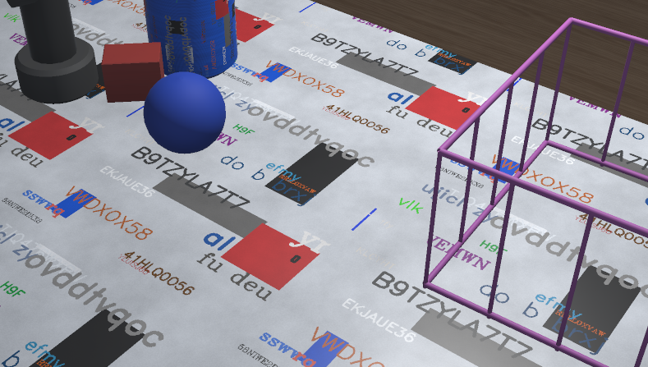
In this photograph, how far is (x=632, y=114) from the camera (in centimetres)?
232.1

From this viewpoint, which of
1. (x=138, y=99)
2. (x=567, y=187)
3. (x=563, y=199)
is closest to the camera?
(x=563, y=199)

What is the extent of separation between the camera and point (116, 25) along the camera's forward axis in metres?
0.92

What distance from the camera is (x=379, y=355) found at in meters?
0.59

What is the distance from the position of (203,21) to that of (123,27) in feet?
0.50

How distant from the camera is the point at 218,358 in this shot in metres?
0.59

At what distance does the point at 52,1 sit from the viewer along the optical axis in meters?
0.77

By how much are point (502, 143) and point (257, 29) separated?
0.35 metres

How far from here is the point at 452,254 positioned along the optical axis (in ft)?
2.17

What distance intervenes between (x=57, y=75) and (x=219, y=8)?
0.15 meters

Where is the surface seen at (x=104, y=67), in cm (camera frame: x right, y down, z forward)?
(-19.0, -10.1, 79.2)

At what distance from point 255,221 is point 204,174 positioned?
0.07 m

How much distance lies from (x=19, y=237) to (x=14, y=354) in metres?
0.11

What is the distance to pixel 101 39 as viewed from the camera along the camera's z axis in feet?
2.96

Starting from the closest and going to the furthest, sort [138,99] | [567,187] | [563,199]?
[563,199] → [567,187] → [138,99]

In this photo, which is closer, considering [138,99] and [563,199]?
[563,199]

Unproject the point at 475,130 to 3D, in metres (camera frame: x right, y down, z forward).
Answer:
(0.100, -0.035, 0.606)

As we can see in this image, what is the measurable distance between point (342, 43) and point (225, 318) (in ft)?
1.24

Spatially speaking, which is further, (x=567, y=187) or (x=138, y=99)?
(x=138, y=99)

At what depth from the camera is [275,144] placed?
0.77 m

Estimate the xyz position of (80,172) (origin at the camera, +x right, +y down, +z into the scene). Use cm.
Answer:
(-19.7, -0.9, 73.7)

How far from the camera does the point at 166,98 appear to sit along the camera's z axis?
715 mm
